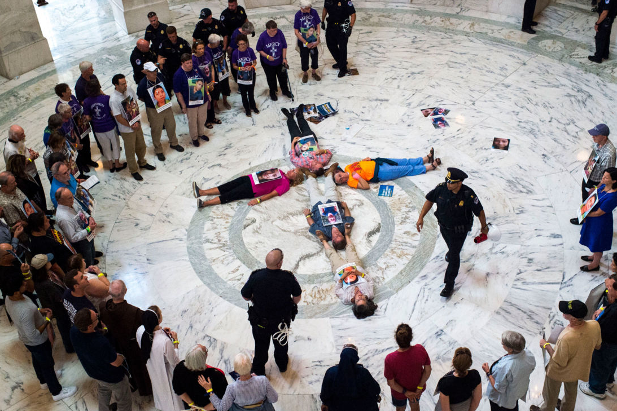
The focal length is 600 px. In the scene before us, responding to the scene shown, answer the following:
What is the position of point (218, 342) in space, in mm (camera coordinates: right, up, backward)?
(-977, -1482, -6485)

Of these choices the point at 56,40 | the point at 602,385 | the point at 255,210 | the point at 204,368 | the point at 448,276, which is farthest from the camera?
the point at 56,40

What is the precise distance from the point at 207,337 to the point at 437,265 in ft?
9.31

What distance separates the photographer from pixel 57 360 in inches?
250

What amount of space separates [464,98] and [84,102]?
20.2ft

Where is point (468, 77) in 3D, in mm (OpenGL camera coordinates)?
(2899, 2319, -10905)

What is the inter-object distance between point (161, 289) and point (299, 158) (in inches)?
113

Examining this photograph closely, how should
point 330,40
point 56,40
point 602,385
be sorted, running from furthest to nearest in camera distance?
point 56,40 → point 330,40 → point 602,385

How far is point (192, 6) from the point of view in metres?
14.2

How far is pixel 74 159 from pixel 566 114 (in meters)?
7.51

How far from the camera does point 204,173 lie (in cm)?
900

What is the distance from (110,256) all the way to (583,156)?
6781 mm

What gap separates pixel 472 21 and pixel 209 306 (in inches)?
353

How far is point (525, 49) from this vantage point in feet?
37.9

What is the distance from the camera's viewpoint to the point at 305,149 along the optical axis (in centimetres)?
888

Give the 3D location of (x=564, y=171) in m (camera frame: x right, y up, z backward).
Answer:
(3.62, 0.48, -8.54)

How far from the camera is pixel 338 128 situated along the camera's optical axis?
383 inches

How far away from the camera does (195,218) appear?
8195 mm

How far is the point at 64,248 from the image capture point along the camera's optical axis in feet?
20.7

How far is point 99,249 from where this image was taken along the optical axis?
7733 millimetres

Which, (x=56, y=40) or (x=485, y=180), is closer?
(x=485, y=180)

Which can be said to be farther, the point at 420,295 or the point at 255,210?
the point at 255,210

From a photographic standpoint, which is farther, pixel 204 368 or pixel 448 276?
pixel 448 276
